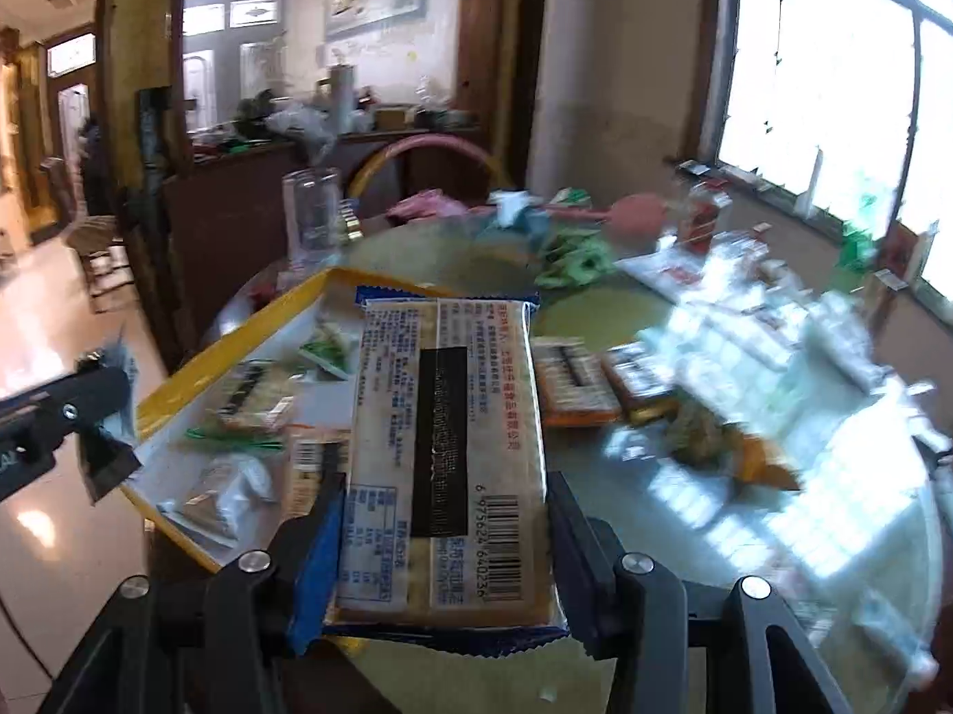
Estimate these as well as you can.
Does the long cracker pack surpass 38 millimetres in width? Yep
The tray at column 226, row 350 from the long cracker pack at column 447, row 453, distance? 290 millimetres
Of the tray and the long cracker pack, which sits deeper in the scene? The tray
